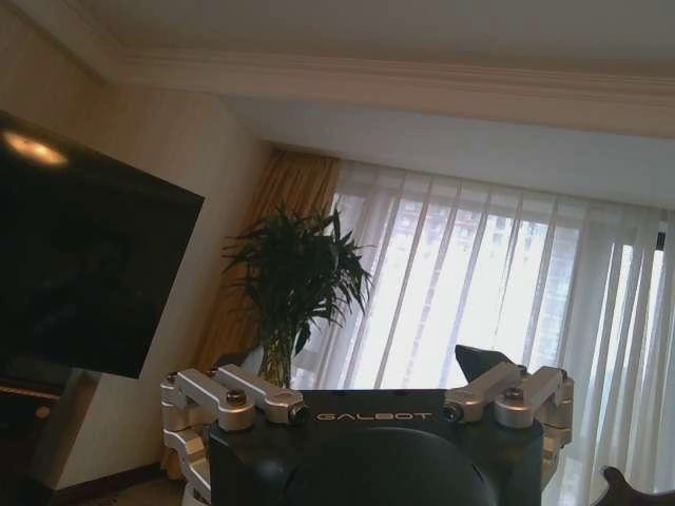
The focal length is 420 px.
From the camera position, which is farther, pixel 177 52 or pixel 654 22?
pixel 177 52

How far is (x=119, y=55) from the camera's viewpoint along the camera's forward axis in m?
2.489

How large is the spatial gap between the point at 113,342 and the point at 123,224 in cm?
53.3

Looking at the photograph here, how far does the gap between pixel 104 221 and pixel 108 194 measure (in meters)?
0.121

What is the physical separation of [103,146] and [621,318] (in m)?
3.091

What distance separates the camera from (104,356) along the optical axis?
1.834 metres

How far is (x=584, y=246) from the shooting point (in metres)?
2.400

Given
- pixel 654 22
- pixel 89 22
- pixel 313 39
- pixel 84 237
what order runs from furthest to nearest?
pixel 89 22 > pixel 313 39 > pixel 84 237 > pixel 654 22

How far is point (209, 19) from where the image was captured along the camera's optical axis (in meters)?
2.038

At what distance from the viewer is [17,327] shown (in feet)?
5.338

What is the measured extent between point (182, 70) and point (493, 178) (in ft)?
6.221

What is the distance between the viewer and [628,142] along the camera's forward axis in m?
1.687

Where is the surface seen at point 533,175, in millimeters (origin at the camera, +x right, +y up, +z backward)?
(1043, 439, -2225)

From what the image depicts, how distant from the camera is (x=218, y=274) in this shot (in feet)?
8.930

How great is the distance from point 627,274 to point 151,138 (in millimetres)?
2779

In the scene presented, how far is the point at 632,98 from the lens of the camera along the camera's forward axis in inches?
64.72

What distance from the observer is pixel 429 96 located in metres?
1.903

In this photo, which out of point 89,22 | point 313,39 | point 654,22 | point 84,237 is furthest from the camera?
point 89,22

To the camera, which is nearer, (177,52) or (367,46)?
(367,46)

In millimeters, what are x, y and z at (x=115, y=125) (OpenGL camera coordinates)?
(-1321, 776, -2442)

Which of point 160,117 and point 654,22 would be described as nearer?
point 654,22

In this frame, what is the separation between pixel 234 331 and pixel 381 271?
3.322 ft

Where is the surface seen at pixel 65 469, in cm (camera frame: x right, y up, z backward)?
(-129.8, -101.2, -196.0)
